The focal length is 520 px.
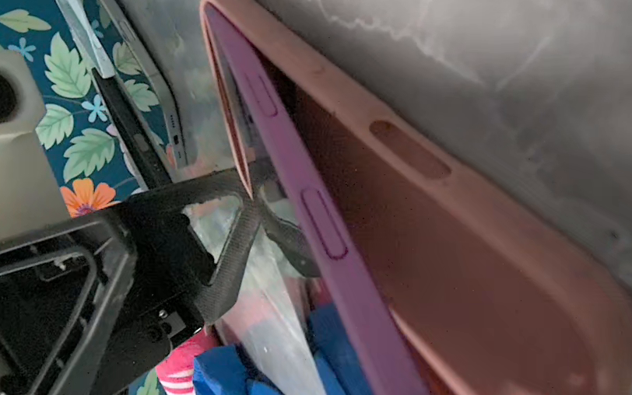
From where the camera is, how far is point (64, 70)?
755 millimetres

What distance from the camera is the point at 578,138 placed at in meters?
0.07

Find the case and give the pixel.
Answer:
(486, 280)

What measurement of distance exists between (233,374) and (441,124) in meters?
0.39

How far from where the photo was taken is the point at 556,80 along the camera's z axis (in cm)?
7.5

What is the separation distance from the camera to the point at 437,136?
0.10 m

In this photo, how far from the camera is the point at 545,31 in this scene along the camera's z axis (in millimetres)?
73

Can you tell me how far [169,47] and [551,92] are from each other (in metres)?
0.23

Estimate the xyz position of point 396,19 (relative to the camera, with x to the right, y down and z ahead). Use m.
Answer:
(0.017, -0.032, 0.102)

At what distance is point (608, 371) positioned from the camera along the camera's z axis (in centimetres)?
7.3

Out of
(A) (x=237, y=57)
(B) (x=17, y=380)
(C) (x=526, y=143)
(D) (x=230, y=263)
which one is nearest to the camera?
(C) (x=526, y=143)

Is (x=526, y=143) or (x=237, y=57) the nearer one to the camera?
(x=526, y=143)

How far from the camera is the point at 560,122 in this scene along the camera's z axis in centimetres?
7.7

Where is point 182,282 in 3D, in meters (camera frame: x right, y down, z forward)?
(-0.056, 0.036, 0.237)

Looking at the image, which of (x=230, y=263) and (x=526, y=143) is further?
(x=230, y=263)

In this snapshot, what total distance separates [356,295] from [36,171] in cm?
18.4

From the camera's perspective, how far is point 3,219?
0.22 metres
